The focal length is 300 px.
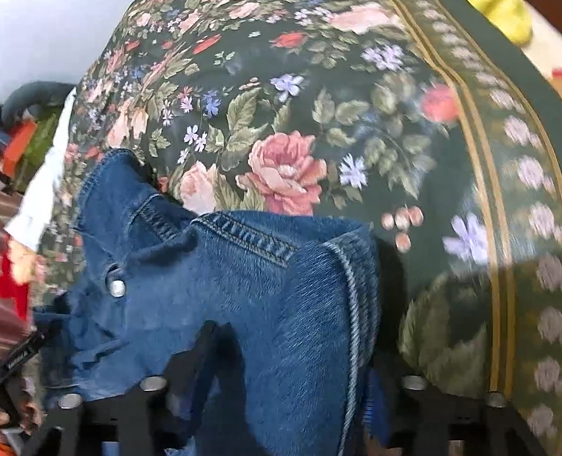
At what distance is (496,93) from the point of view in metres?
0.09

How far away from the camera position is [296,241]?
124 mm

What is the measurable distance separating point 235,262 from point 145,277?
101 mm

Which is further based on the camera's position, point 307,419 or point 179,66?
point 179,66

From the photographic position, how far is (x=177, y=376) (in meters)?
0.08

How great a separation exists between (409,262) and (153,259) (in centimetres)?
15.7

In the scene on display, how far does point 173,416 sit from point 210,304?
0.08 metres

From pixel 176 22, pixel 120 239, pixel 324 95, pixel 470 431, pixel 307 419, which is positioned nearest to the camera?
pixel 470 431

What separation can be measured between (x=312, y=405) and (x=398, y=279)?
6.1cm

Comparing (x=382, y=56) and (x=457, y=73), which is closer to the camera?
(x=457, y=73)

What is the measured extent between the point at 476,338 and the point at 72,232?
50.0 centimetres

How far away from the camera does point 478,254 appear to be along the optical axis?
0.09 meters

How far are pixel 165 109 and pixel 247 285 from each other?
179 millimetres

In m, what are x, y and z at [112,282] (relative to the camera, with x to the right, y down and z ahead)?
(-0.171, 0.053, 0.260)

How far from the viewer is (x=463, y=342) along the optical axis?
88mm

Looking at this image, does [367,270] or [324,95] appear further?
[324,95]

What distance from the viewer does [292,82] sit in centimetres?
16.3

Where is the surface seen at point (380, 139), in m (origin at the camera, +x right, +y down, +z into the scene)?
(0.046, -0.041, 0.127)

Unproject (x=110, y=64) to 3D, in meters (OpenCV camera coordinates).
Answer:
(-0.359, -0.354, 0.479)

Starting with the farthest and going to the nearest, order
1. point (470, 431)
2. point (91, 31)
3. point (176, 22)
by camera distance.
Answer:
point (91, 31), point (176, 22), point (470, 431)

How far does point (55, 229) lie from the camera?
1.294 ft

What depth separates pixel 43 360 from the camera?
0.28 meters

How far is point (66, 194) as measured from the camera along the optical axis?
38.8cm
